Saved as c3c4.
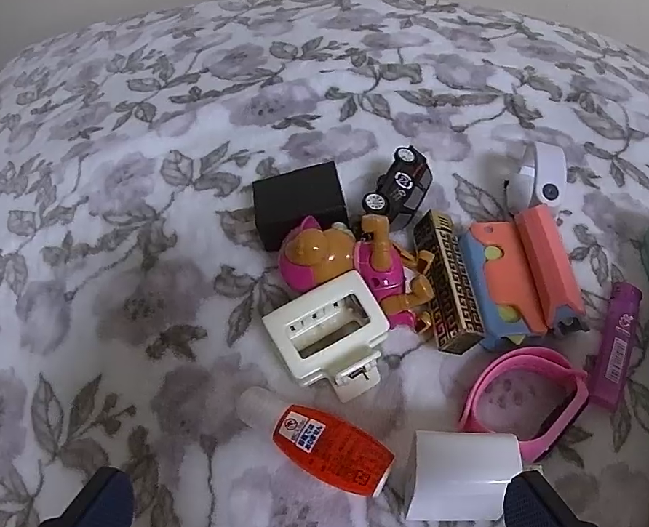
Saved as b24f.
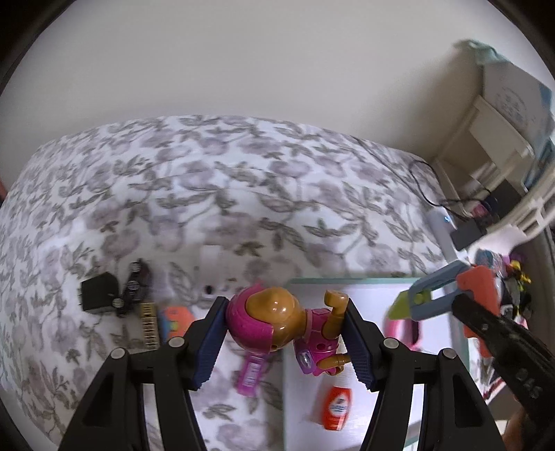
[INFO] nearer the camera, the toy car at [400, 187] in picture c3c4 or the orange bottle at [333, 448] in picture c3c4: orange bottle
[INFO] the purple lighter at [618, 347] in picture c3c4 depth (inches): 7.7
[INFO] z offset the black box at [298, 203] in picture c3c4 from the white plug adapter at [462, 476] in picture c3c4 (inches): 4.0
